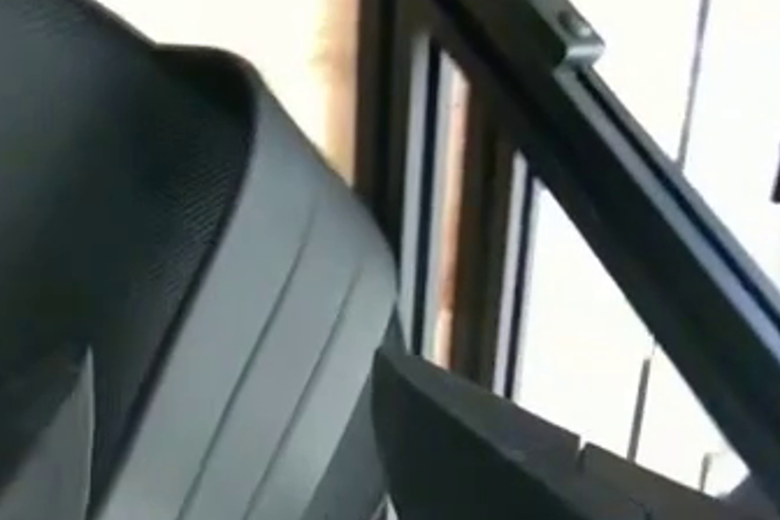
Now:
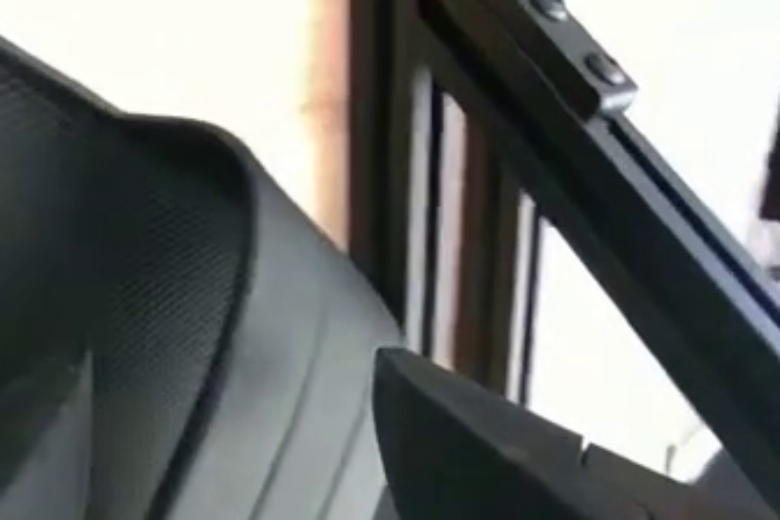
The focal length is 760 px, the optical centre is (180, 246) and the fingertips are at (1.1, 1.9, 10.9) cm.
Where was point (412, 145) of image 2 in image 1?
[410, 96]
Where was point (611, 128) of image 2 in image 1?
[579, 78]
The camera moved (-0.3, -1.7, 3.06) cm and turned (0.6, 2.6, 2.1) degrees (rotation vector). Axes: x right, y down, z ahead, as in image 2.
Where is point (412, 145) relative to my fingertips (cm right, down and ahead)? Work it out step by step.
Same point in image 1: (410, 96)
Lens distortion: small
With the camera's turn undone = (410, 96) rotated by (-0.6, -2.6, -2.1) degrees = (367, 98)
Disparity in y = 98 - 145 = -47 px
Pixels from centre = 98 - 246 = -148 px
Depth = (focal length * move down - pixels from centre * move ahead) / disparity = (760 * (-1.7) - (-148) * 3.06) / (-47) = (-1292 - (-452.88)) / (-47) = -839.12 / (-47) = 17.9 cm
Right of the camera = (x - centre x) * depth / focal length = (412 - 180) * 17.9 / 760 = 5.5 cm
Down from the camera = (y - centre y) * depth / focal length = (145 - 246) * 17.9 / 760 = -2.4 cm
From the fingertips = (right, down, depth) - fingertips = (5.5, -2.4, 17.9) - (1.1, 1.9, 10.9) = (4.4, -4.3, 7.0) cm
Between the fingers? no
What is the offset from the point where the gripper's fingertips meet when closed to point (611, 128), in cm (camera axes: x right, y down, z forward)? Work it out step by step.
Same point in image 1: (579, 78)
Lens distortion: small
With the camera's turn undone = (579, 78) rotated by (-0.6, -2.6, -2.1) degrees = (529, 76)
Disparity in x = 529 - 611 = -82 px
Pixels from centre = 529 - 180 = 349 px
Depth = (focal length * move right - pixels from centre * move ahead) / disparity = (760 * (-0.3) - 349 * 3.06) / (-82) = (-228 - 1067.94) / (-82) = -1295.94 / (-82) = 15.8 cm
Right of the camera = (x - centre x) * depth / focal length = (611 - 180) * 15.8 / 760 = 9.0 cm
Down from the camera = (y - centre y) * depth / focal length = (128 - 246) * 15.8 / 760 = -2.5 cm
From the fingertips = (right, down, depth) - fingertips = (9.0, -2.5, 15.8) - (1.1, 1.9, 10.9) = (7.9, -4.4, 4.9) cm
Between the fingers? no
